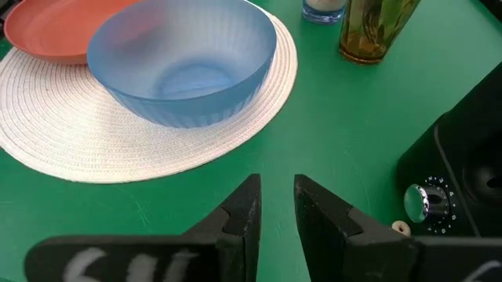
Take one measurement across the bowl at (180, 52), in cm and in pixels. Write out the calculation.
Actual size ~ 16.1 cm
Edges: (89, 63), (270, 63)
Size in pixels = 270 - 89 = 181 px
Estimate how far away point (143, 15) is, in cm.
27.8
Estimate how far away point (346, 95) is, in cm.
29.2
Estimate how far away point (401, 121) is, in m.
0.268
